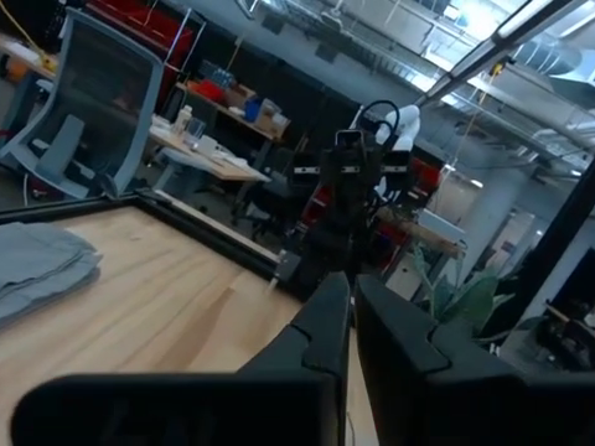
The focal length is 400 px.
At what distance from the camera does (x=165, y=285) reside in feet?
1.86

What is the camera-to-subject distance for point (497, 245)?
475.5cm

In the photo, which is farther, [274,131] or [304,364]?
[274,131]

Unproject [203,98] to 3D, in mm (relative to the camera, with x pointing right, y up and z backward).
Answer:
(-1050, 1406, -4583)

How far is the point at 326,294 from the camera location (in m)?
0.09

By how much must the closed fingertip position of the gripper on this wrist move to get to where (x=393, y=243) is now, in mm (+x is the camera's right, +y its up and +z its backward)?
(924, -179, -3763)

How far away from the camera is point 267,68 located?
199.34 inches

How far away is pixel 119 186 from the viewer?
1.66 m

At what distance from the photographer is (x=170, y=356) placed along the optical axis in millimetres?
432

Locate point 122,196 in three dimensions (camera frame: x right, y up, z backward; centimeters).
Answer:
(-32.9, 5.0, -76.9)

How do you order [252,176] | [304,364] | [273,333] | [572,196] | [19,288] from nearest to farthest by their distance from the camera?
[304,364] < [19,288] < [273,333] < [572,196] < [252,176]

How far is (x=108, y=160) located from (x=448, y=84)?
147.57 inches

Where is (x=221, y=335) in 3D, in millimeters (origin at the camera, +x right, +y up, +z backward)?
(-98, -145, -520)

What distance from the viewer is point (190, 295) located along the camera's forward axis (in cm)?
57.8

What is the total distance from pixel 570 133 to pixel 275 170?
10.550ft

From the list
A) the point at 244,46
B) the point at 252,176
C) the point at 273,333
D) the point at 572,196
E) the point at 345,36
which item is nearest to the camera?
the point at 273,333

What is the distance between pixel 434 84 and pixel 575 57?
164.4cm

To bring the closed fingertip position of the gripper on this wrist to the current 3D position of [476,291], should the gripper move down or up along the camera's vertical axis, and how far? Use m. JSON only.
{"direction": "down", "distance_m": 0.069}

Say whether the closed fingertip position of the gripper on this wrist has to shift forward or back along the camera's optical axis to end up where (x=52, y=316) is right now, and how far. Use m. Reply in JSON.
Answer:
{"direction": "forward", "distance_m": 0.291}

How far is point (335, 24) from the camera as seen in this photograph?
4.81 m

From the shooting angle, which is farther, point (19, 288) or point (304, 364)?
point (19, 288)

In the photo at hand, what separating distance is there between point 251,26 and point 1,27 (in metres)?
3.08

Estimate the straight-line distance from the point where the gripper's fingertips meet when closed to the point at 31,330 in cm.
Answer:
37.4

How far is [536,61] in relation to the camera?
10.577ft

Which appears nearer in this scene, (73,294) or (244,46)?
(73,294)

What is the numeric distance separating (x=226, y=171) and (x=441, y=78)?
3.30 m

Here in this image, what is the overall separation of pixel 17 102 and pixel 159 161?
1353 mm
